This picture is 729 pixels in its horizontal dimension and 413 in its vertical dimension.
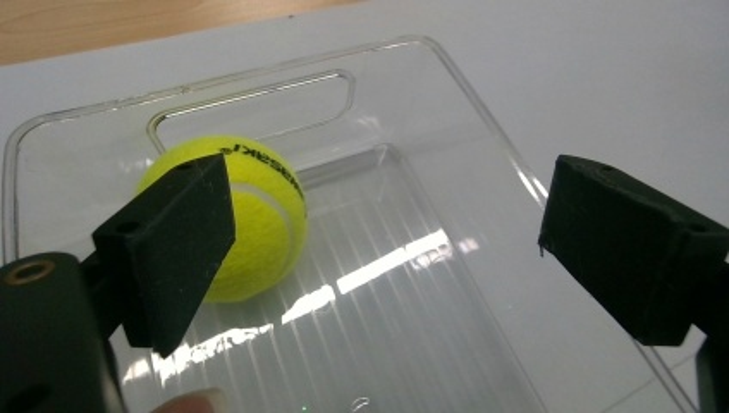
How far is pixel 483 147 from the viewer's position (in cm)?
23.0

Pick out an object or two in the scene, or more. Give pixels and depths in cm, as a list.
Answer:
- ribbed tray floor [447,302]: 18.2 cm
- ball [258,221]: 13.0 cm

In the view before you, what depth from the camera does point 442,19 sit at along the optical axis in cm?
28.5

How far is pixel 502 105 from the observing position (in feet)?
0.815

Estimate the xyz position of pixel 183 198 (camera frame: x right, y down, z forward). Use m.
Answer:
(-0.037, -0.002, 0.076)

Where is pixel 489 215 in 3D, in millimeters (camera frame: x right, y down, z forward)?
(69, 5, 207)

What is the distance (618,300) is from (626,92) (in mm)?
261

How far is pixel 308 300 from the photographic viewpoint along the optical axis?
17.5 centimetres

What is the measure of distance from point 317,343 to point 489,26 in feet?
0.858

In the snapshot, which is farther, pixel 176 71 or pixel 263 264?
pixel 176 71

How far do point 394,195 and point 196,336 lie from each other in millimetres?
118

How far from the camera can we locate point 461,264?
19.3 cm

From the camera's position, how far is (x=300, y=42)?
259mm

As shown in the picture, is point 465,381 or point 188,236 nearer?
point 188,236

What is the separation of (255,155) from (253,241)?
0.031 meters

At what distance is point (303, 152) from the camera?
21.1 cm

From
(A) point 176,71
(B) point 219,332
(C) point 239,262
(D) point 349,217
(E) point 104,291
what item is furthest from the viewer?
(A) point 176,71

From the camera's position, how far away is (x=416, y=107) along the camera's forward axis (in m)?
0.238
